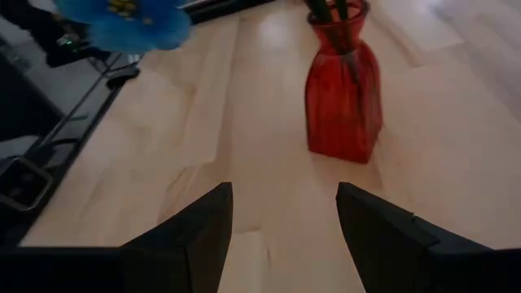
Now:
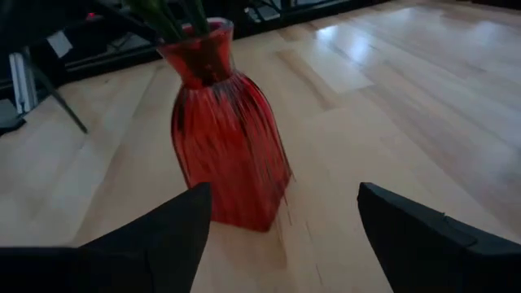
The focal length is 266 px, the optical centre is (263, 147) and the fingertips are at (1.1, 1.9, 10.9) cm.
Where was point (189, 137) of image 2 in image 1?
[318, 92]
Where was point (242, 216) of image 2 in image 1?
[348, 152]
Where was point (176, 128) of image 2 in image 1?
[309, 84]
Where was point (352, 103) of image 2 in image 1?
[438, 61]
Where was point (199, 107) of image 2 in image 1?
[330, 70]
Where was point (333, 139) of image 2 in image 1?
[419, 95]
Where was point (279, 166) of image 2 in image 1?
[377, 115]
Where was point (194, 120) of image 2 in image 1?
[324, 78]
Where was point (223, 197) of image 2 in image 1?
[333, 138]
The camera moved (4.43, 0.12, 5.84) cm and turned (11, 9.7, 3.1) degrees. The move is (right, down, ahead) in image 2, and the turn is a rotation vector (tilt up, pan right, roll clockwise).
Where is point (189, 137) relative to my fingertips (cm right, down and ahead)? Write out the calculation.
Same point in image 1: (318, 92)
Lens distortion: small
Corrected for the turn = (318, 92) rotated by (-11, -9.7, -3.1) degrees = (270, 143)
Disparity in x = 270 - 189 = 81 px
Pixels from centre = 270 - 263 = 7 px
Depth = (focal length × move right - pixels from centre × move ahead) / disparity = (266 × 4.43 - 7 × 5.84) / 81 = (1178.38 - 40.88) / 81 = 1137.5 / 81 = 14.0 cm
Right of the camera = (x - centre x) × depth / focal length = (189 - 263) × 14.0 / 266 = -3.9 cm
Down from the camera = (y - centre y) × depth / focal length = (137 - 147) × 14.0 / 266 = -0.5 cm
Offset = (right, down, depth) - fingertips = (-3.9, -0.5, 14.0) - (1.1, 1.9, 10.9) = (-5.0, -2.4, 3.1) cm
Would closing now pinch that exact spot? no
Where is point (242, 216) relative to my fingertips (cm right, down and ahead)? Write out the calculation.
Same point in image 1: (348, 152)
Lens distortion: small
Corrected for the turn = (348, 152) rotated by (-11, -9.7, -3.1) degrees = (303, 199)
Disparity in x = 303 - 242 = 61 px
Pixels from centre = 303 - 263 = 40 px
Depth = (focal length × move right - pixels from centre × move ahead) / disparity = (266 × 4.43 - 40 × 5.84) / 61 = (1178.38 - 233.6) / 61 = 944.78 / 61 = 15.5 cm
Right of the camera = (x - centre x) × depth / focal length = (242 - 263) × 15.5 / 266 = -1.2 cm
Down from the camera = (y - centre y) × depth / focal length = (216 - 147) × 15.5 / 266 = 4.0 cm
Offset = (right, down, depth) - fingertips = (-1.2, 4.0, 15.5) - (1.1, 1.9, 10.9) = (-2.3, 2.1, 4.6) cm
Would closing now pinch that exact spot? no
